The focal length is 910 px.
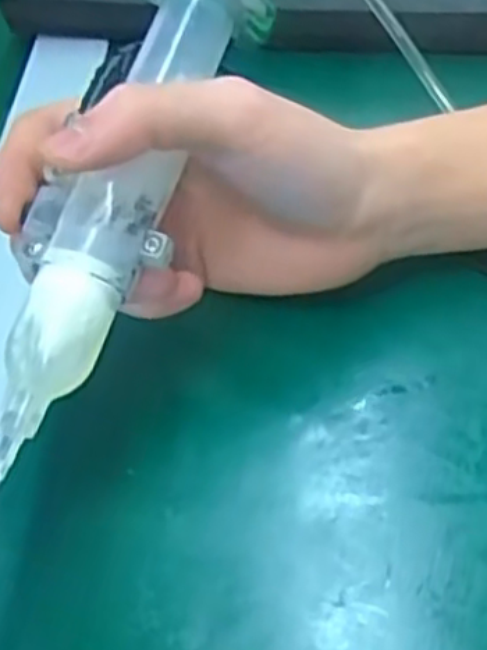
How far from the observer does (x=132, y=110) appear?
0.26 metres

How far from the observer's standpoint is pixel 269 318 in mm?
348

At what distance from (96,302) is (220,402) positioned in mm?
83

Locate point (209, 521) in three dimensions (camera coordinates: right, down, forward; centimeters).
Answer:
(-1.1, 6.4, 31.1)

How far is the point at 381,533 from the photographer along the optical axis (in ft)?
0.99

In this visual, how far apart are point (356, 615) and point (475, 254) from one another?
0.14 meters

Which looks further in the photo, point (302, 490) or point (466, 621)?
point (302, 490)

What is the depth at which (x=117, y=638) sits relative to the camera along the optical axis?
291 mm

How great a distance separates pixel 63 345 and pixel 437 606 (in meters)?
0.14

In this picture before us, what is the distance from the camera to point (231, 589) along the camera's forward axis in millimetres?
299

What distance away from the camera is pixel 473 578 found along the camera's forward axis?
0.946 ft

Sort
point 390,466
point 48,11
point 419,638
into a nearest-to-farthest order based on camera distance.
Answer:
point 419,638
point 390,466
point 48,11

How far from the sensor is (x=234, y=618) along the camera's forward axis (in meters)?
0.29

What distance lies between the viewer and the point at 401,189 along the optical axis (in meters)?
0.31

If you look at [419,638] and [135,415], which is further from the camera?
[135,415]

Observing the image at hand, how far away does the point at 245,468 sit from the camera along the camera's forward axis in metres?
0.32

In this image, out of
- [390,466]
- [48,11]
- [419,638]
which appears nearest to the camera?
[419,638]

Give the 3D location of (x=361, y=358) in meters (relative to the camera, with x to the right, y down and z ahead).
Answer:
(0.044, 0.012, 0.337)

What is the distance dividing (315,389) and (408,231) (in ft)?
0.22

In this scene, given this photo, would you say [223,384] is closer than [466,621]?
No

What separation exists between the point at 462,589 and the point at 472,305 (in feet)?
0.35

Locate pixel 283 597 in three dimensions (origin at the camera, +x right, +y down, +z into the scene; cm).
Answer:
(1.3, 8.5, 29.6)
